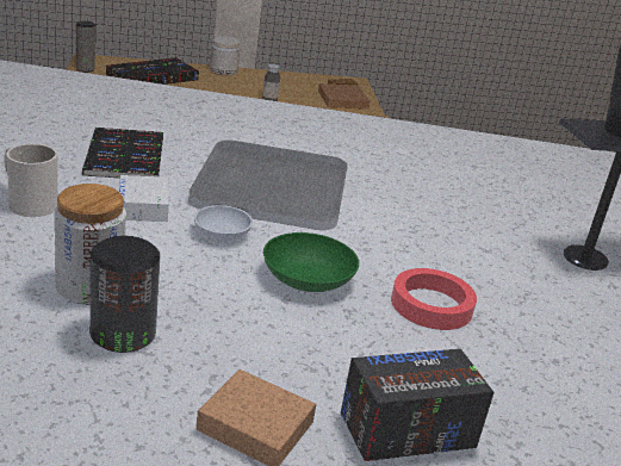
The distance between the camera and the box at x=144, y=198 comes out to 1.134 m.
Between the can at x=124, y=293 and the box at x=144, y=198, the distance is 0.321 m.
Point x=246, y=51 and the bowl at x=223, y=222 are 1.531 m apart.
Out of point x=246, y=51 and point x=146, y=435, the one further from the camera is point x=246, y=51.
